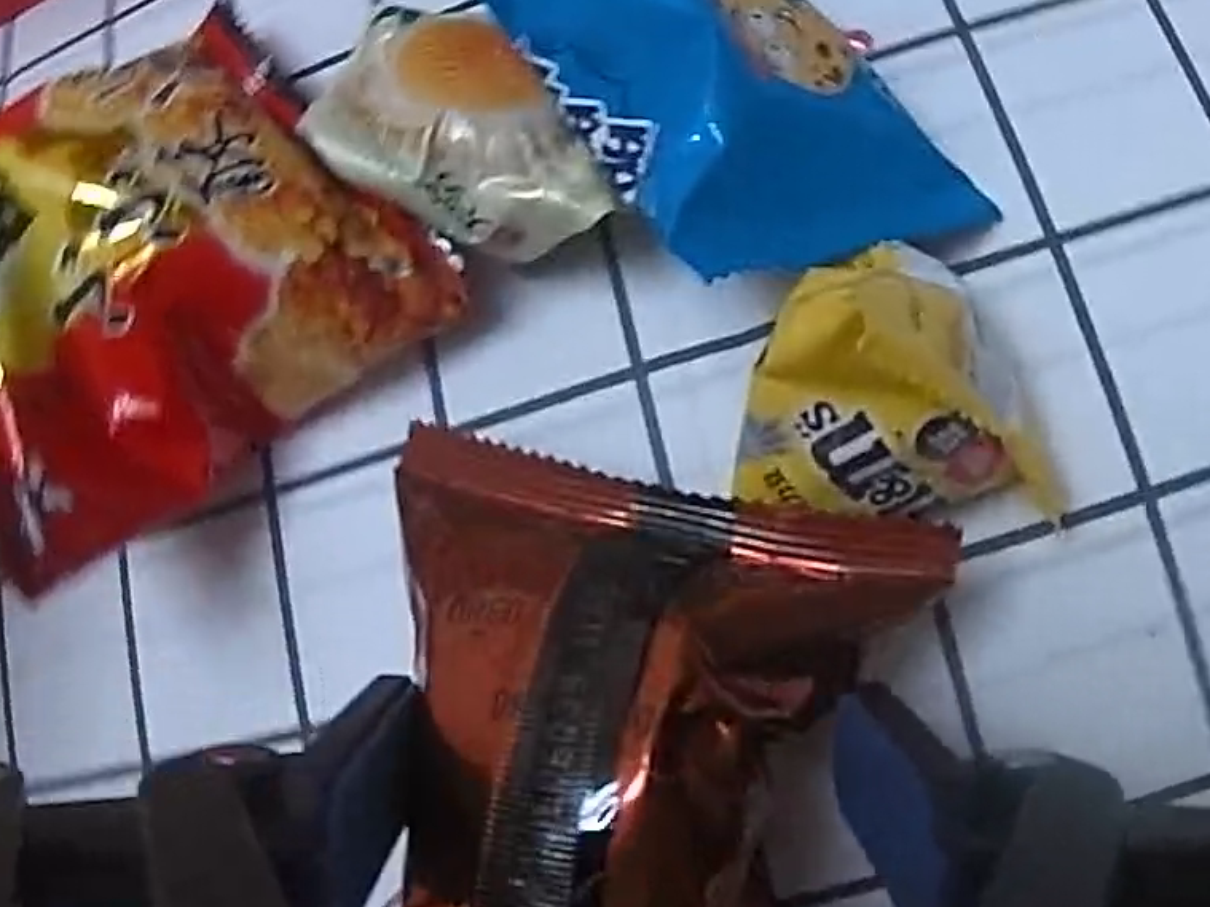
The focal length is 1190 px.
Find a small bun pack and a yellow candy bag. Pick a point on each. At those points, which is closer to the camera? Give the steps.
Small bun pack: at (455, 139), depth ≈ 19.7 cm
Yellow candy bag: at (885, 394), depth ≈ 16.4 cm
Compare the depths: 16.4 < 19.7
Answer: yellow candy bag
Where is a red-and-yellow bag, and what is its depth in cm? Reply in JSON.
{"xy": [152, 286], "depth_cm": 19.3}
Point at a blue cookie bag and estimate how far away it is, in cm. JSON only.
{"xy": [708, 78], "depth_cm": 17.2}
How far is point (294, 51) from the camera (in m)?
0.258
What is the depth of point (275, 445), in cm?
22.9
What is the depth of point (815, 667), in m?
0.142
